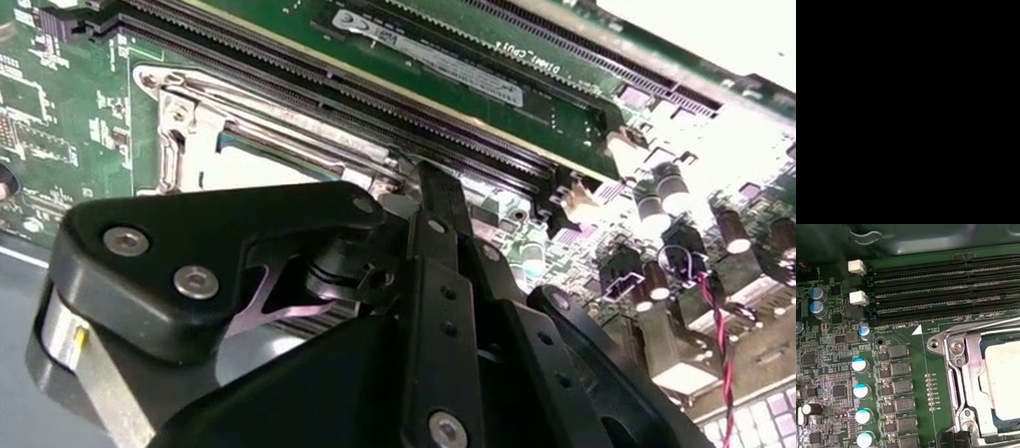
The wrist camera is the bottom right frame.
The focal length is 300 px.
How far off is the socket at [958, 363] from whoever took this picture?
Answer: 6.9 inches.
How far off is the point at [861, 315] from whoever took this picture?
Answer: 6.7 inches.
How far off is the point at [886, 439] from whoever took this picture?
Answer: 6.7 inches.
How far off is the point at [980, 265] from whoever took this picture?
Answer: 7.5 inches.
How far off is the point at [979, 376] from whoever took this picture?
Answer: 6.7 inches.
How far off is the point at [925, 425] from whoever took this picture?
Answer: 6.7 inches.
